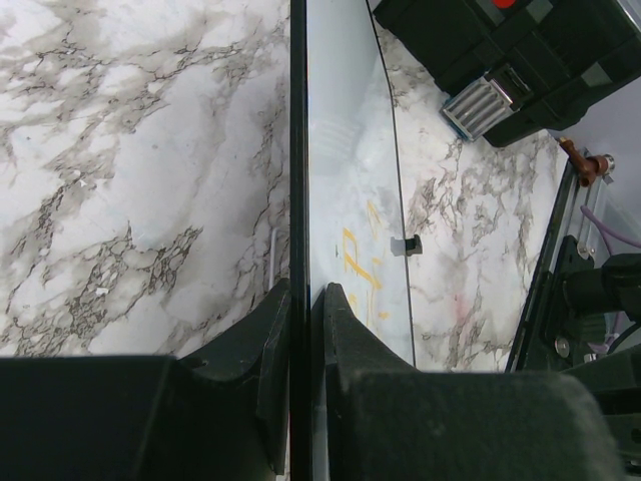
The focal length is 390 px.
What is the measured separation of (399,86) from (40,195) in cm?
42.4

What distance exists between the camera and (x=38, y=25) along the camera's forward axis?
31.4 centimetres

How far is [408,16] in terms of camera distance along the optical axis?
50.6cm

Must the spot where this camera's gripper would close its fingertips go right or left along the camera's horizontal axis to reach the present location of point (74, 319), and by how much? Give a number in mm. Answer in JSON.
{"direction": "left", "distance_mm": 170}

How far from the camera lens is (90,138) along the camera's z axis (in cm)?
31.1

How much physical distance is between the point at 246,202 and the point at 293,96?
22.7 centimetres

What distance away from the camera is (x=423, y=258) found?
457 millimetres

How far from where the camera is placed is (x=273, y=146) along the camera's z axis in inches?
15.52

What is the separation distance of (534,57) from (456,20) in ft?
0.335

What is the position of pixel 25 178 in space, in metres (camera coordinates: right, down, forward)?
(-0.217, -0.048, 0.282)

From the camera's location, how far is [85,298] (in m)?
0.282

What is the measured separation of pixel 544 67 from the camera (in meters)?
0.456

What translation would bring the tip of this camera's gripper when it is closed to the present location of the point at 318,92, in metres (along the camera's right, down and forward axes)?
(0.005, -0.082, 0.014)

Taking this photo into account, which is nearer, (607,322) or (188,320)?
(188,320)

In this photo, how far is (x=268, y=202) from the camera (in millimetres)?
375

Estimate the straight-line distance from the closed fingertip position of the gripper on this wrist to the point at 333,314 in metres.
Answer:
0.040

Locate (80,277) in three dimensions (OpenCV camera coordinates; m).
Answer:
(-0.177, 0.023, 0.284)

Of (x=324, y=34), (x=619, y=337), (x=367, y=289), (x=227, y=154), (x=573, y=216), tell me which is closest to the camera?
(x=324, y=34)

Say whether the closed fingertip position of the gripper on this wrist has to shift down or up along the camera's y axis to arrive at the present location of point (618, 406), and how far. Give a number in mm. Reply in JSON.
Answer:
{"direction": "down", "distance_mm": 75}

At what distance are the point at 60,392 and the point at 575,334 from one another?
25.61 inches

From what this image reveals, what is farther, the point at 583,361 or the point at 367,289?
the point at 583,361

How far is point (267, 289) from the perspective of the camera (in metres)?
0.352

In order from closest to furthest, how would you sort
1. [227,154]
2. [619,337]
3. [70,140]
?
[70,140]
[227,154]
[619,337]

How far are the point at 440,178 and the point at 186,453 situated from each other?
0.507 meters

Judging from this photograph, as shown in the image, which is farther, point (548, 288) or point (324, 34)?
point (548, 288)

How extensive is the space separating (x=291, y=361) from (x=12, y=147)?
29.4 centimetres

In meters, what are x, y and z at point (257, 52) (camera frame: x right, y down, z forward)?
(-0.070, -0.205, 0.416)
